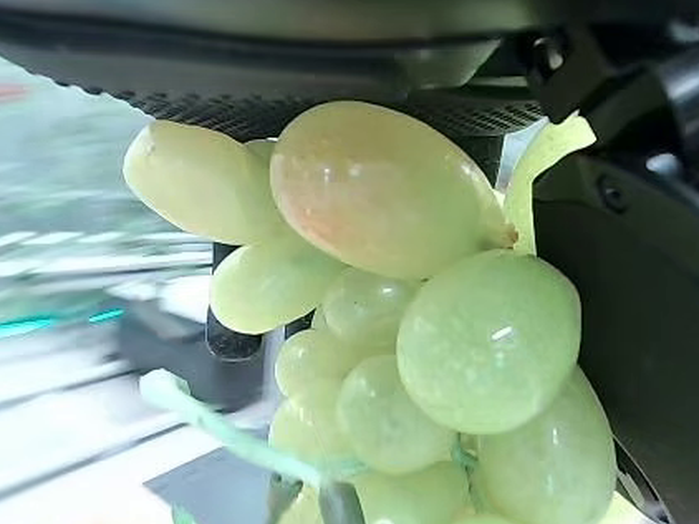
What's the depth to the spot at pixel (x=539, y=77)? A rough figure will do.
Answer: 68mm
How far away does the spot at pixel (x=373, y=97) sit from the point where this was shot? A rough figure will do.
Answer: 74mm
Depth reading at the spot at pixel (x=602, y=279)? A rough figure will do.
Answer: 71mm
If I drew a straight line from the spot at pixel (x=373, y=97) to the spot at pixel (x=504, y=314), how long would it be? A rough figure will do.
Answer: 36mm
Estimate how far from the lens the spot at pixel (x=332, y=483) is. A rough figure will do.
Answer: 85mm
